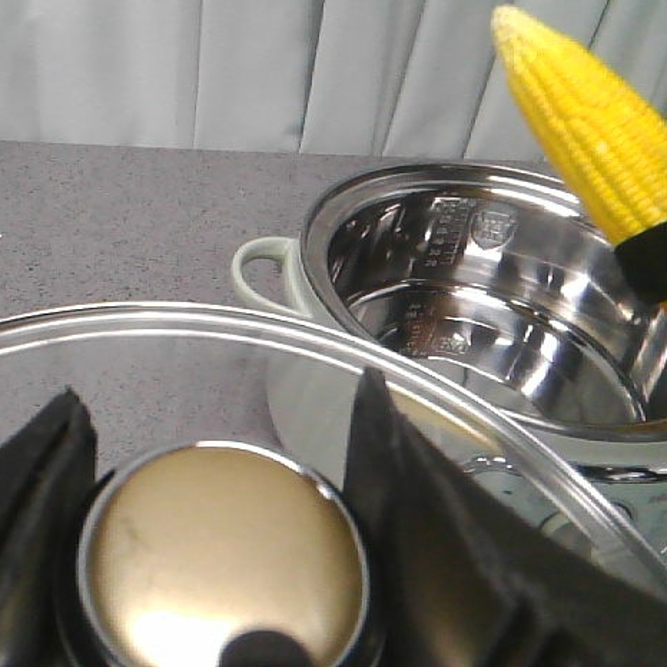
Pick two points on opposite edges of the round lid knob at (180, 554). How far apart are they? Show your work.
Actual span ≈ 3.8 cm
Opposite edges: (81, 556), (362, 551)
Span in the image = √((362 - 81)² + (556 - 551)²) = 281 px
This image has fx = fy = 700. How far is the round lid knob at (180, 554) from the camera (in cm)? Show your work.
Distance = focal length × actual span / span in the image = 700 × 3.8 / 281 = 9.5 cm
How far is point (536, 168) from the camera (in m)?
0.791
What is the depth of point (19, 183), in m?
0.669
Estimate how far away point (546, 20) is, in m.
0.703
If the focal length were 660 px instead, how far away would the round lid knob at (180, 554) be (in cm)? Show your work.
Distance = focal length × actual span / span in the image = 660 × 3.8 / 281 = 8.9 cm
